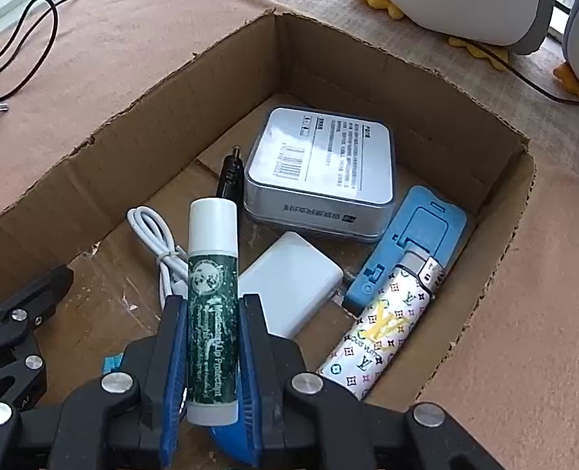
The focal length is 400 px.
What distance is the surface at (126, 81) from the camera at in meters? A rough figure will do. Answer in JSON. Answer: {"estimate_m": 0.27}
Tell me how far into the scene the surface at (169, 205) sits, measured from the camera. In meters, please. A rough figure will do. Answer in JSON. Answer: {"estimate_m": 0.22}
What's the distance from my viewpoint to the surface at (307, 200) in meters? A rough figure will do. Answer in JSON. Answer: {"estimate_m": 0.17}
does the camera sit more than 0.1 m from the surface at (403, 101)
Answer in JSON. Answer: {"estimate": true}
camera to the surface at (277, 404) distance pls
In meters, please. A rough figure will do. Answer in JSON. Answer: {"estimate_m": 0.08}
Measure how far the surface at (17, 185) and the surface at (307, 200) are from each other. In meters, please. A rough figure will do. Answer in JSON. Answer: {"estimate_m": 0.20}
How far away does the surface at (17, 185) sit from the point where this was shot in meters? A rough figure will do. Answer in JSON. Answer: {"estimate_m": 0.23}
